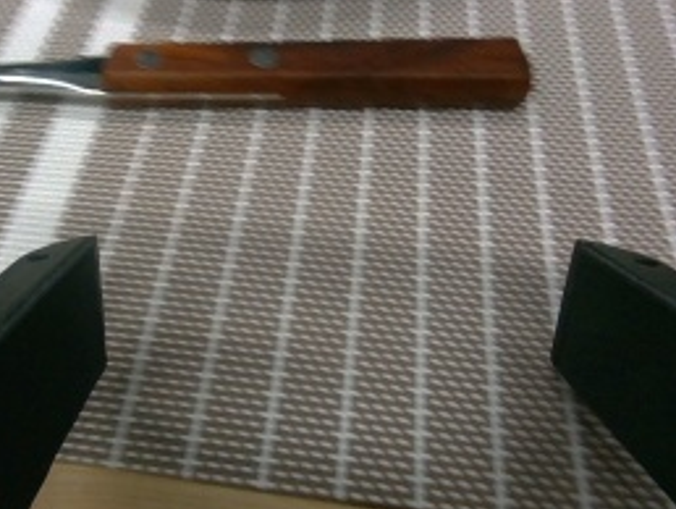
How long is the brown handle at (425, 72)? No need to be exact. Reply in plain English. It's about 98 mm long.
Set the gripper width for the brown handle at (425, 72): how wide is it? No need to be exact. Reply in plain English. Just about 14 mm.
Tell me how far into the scene the brown handle at (425, 72) sits, measured from the camera. No need to be exact. Reply in plain English. The depth is 129 mm.
